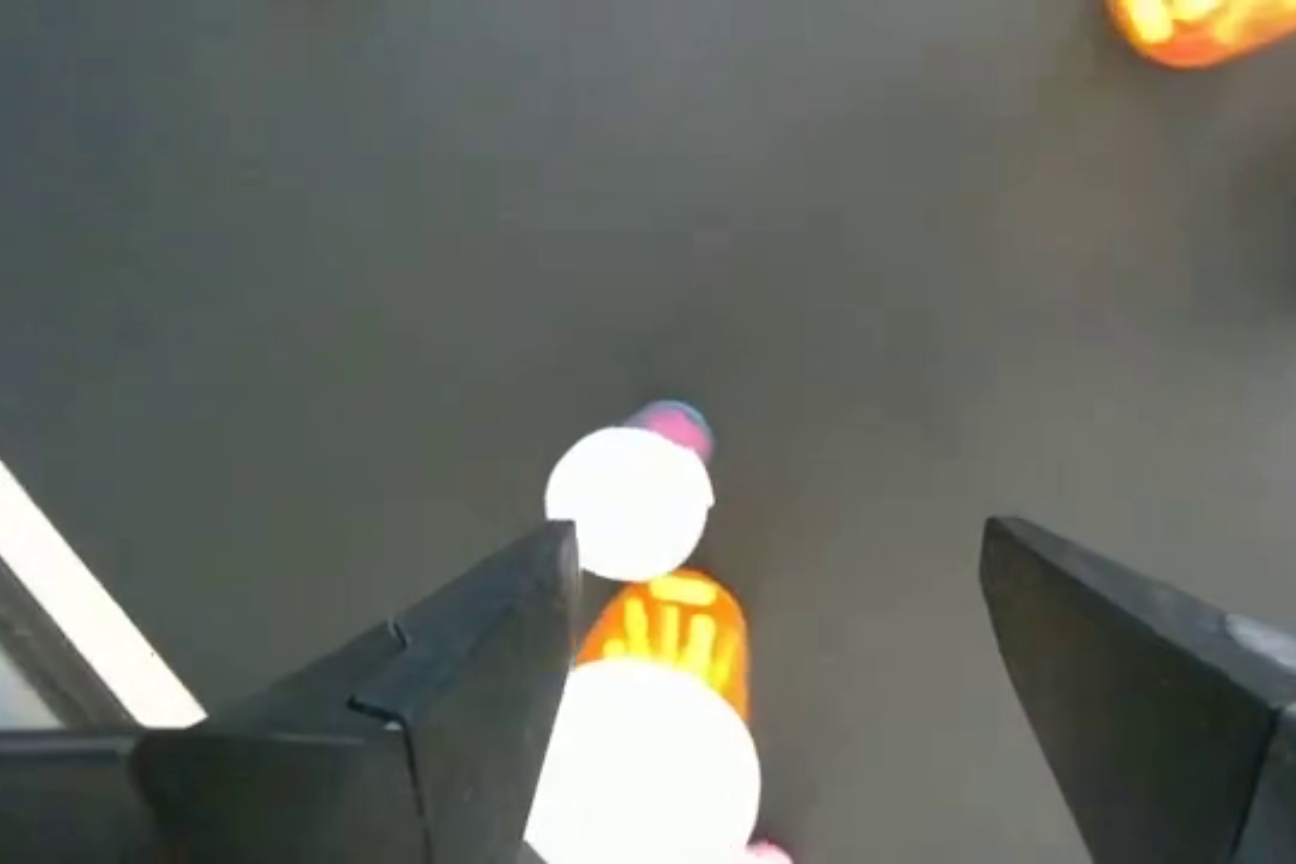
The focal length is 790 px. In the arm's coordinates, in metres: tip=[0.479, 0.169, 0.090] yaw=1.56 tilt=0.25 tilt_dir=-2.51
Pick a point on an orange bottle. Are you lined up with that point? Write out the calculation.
Orange bottle: at (1191, 34)
Going straight down, the gripper lands at: (824, 455)
Gap right in the picture ~ 0.074 m
Gap up in the picture ~ 0.092 m
Picture right, in the arm's axes = (cos(yaw), sin(yaw)) = (cos(1.56), sin(1.56)) = (0.011, 1.000)
Picture up, in the arm's axes = (-sin(yaw), cos(yaw)) = (-1.000, 0.011)
Move = gap right * picture right + gap up * picture up = 0.074 * (0.011, 1.000) + 0.092 * (-1.000, 0.011) = (-0.091, 0.075) m
Goal = tip + move = (0.479, 0.169) + (-0.091, 0.075) = (0.388, 0.244) m
Distance to move = sqrt((-0.091)**2 + 0.075**2) = 0.118 m
Lined up (within 0.02 m)? 0.118 >= 0.02, so no
